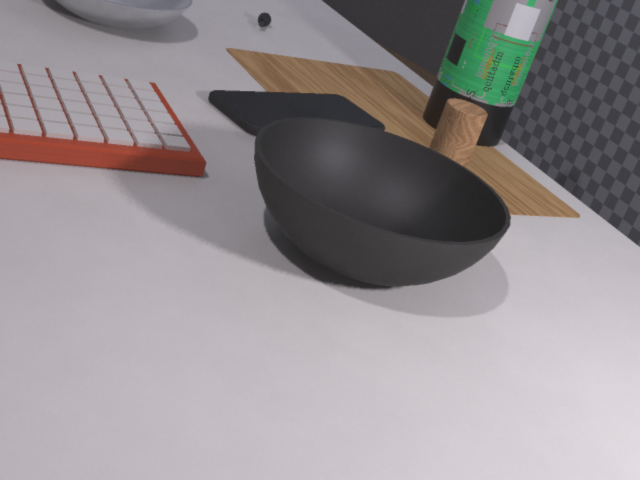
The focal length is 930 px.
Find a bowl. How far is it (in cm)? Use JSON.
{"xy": [377, 197], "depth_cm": 62.8}
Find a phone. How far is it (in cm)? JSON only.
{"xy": [286, 104], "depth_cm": 76.5}
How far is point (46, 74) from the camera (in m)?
0.65
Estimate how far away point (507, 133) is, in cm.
135.9
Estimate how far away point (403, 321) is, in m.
0.53
